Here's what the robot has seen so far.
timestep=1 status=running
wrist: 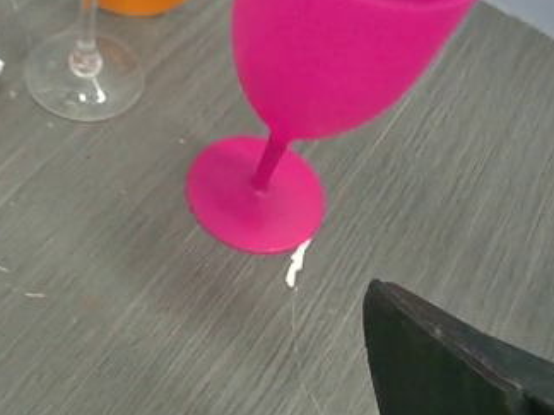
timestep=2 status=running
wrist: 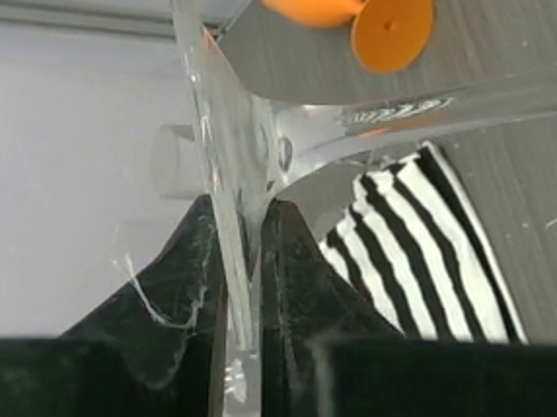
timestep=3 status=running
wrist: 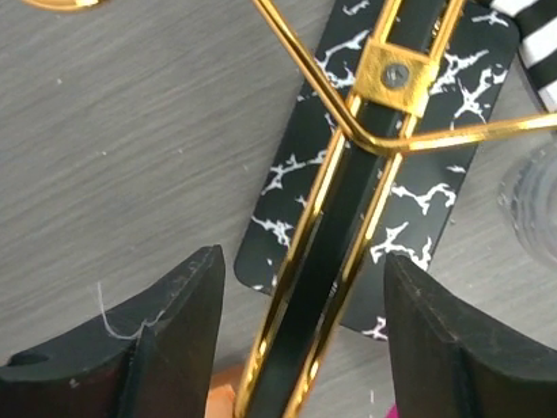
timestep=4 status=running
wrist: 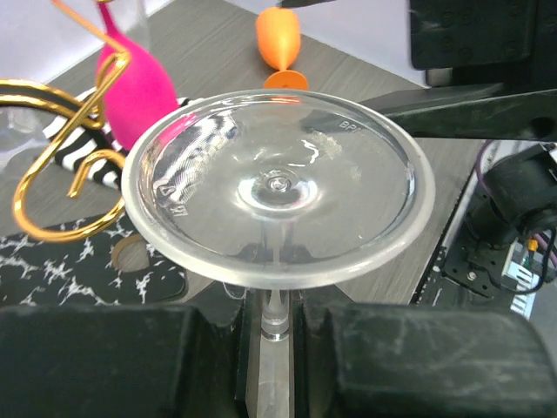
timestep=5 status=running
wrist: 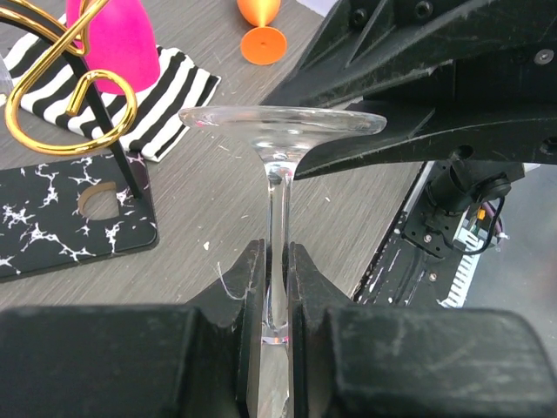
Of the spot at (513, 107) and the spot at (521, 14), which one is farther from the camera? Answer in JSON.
{"answer": "spot at (513, 107)"}

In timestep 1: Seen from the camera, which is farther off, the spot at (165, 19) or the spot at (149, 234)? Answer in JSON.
{"answer": "spot at (165, 19)"}

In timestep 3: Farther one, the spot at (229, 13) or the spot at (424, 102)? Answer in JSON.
{"answer": "spot at (229, 13)"}

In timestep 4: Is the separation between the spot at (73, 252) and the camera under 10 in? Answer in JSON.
{"answer": false}

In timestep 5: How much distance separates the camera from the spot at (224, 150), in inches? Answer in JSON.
{"answer_in": 19.8}

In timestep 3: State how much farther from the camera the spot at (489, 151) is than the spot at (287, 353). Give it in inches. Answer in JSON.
{"answer_in": 9.8}

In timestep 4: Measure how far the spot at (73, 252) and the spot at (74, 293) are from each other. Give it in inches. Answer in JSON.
{"answer_in": 2.1}

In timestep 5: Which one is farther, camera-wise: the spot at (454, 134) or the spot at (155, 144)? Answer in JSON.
{"answer": "spot at (155, 144)"}

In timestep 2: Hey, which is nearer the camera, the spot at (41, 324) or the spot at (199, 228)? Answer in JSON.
{"answer": "spot at (199, 228)"}

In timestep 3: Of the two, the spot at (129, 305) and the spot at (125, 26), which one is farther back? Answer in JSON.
{"answer": "spot at (125, 26)"}

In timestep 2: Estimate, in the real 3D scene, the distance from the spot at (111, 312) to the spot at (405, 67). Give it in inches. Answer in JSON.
{"answer_in": 22.6}

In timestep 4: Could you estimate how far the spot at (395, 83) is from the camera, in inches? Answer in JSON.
{"answer_in": 25.2}

